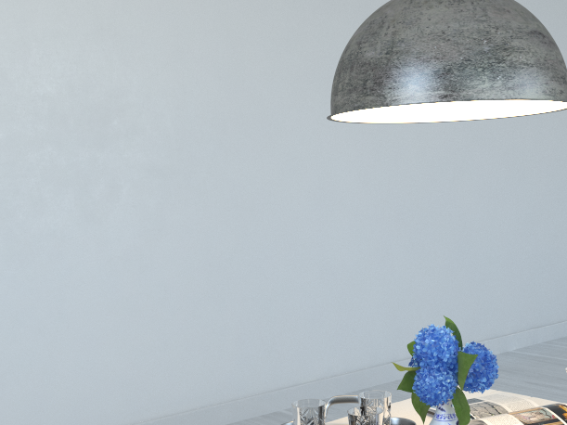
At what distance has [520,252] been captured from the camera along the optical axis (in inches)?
268

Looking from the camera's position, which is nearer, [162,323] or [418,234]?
[162,323]

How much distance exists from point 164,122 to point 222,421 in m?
1.83

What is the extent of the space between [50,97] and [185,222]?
1.05 meters

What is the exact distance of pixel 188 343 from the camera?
4929mm

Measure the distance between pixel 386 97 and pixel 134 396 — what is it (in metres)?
3.39

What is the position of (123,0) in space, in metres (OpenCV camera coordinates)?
(-0.90, -1.20, 4.68)

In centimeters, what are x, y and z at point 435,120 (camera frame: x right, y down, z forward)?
(43, -26, 228)

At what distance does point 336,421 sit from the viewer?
8.20ft

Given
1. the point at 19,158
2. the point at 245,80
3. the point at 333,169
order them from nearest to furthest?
1. the point at 19,158
2. the point at 245,80
3. the point at 333,169

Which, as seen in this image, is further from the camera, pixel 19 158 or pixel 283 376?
pixel 283 376

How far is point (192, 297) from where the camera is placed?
16.2ft

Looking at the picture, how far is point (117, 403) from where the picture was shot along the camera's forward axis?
4.66m

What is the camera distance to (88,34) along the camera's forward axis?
4.56 meters

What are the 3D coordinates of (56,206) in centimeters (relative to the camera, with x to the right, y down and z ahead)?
(-120, -3, 445)

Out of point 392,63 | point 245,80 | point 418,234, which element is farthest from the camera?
point 418,234

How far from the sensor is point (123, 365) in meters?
4.69

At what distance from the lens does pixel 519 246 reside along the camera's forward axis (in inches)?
268

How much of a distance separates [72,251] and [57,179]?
40 centimetres

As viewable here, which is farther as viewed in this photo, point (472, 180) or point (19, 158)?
point (472, 180)

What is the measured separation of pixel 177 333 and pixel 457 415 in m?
3.09

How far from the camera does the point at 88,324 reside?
4564 millimetres

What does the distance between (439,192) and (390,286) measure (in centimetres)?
86
